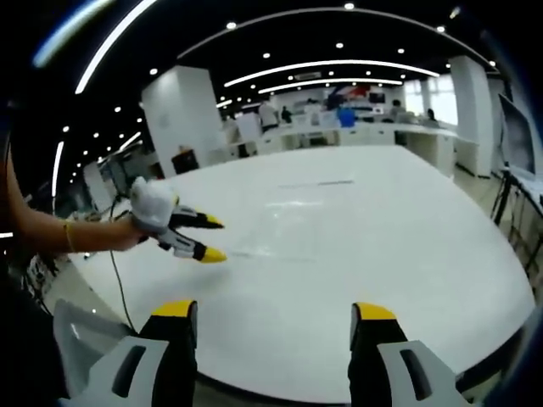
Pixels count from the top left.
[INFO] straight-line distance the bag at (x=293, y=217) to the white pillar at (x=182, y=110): 235.5 cm
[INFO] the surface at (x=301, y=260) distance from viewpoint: 31.8 cm
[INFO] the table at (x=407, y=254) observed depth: 25.5 cm
